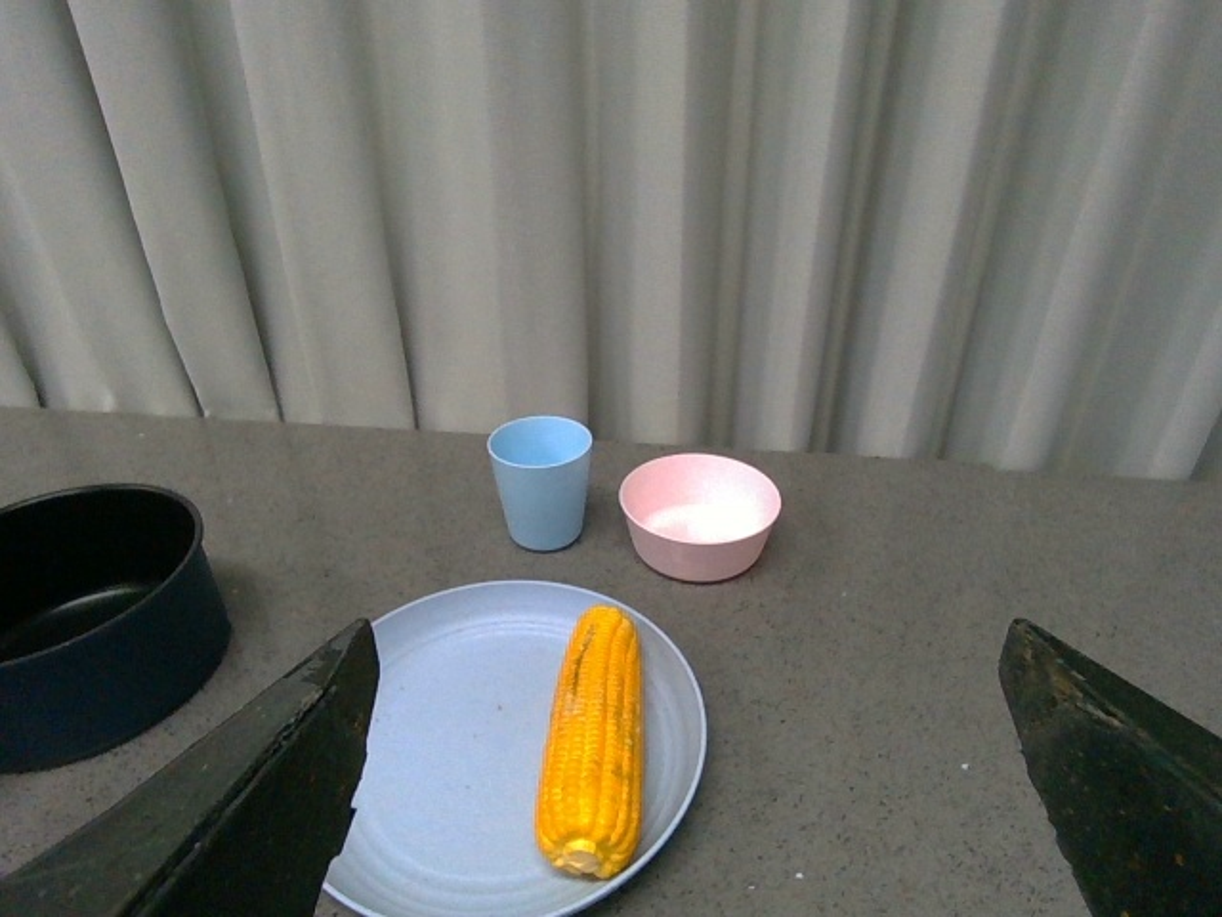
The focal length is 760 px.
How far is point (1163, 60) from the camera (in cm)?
53.1
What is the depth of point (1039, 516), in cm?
61.4
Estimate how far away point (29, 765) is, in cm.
40.6
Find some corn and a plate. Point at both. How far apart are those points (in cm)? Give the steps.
Corn: at (592, 782), depth: about 34.6 cm
Plate: at (440, 841), depth: about 36.7 cm
Difference in the image plane: about 8.4 cm
Depth difference = 36.7 - 34.6 = 2.1 cm
Straight-line distance = sqrt(difference in the image plane^2 + depth difference^2) = sqrt(8.4^2 + 2.1^2) = 8.7 cm
